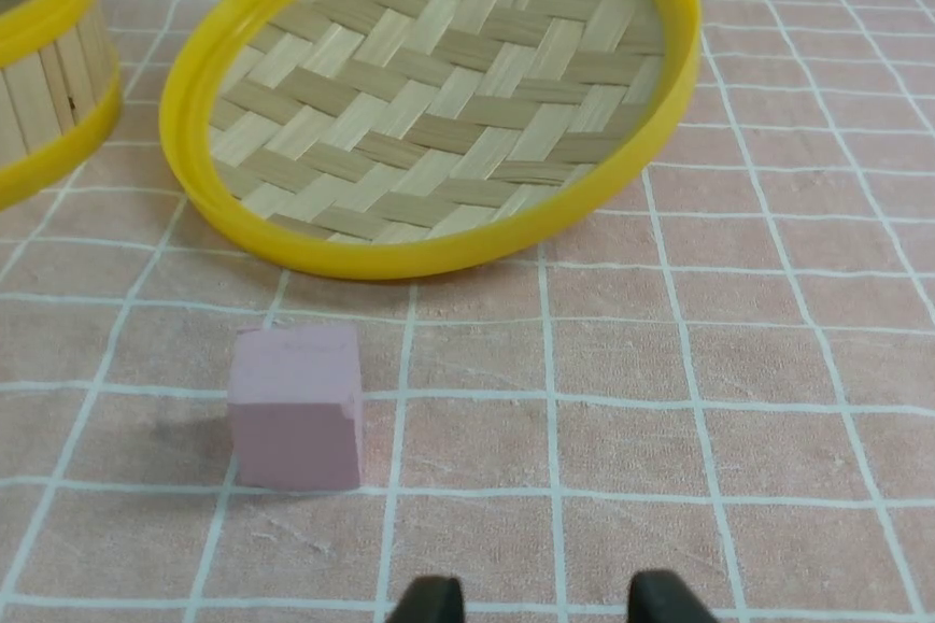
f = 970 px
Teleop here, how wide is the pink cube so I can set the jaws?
approximately 35 mm
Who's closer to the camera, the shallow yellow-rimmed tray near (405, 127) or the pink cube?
the pink cube
